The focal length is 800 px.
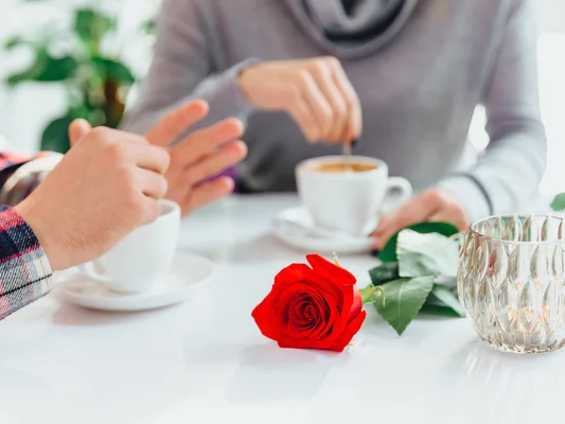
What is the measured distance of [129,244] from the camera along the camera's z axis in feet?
2.72

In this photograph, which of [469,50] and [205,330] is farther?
[469,50]

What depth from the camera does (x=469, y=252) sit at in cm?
72

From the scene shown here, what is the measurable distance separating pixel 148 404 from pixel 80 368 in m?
0.10

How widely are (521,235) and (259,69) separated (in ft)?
1.88

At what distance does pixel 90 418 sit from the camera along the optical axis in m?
0.62

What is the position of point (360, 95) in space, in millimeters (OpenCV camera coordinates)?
(141, -209, 1435)

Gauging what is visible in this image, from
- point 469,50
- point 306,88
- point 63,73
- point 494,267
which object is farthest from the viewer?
point 63,73

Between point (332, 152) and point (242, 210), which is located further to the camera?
point (332, 152)

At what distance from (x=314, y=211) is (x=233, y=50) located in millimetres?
510

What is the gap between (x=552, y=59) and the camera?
230 centimetres

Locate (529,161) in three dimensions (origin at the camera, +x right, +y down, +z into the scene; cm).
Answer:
(37, -8, 120)

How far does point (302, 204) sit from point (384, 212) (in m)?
0.16

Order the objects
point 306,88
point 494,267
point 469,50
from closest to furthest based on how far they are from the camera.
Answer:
point 494,267, point 306,88, point 469,50

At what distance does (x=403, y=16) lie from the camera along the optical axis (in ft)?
4.46

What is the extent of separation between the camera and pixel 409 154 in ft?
4.85

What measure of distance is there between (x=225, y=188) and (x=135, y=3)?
1616 millimetres

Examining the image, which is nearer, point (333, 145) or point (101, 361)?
point (101, 361)

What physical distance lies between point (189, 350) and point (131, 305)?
112mm

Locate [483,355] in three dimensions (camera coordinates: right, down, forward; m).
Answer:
(0.18, 0.13, 0.72)

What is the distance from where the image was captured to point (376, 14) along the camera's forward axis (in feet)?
4.51

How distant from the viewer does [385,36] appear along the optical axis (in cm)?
138

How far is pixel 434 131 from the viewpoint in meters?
1.46
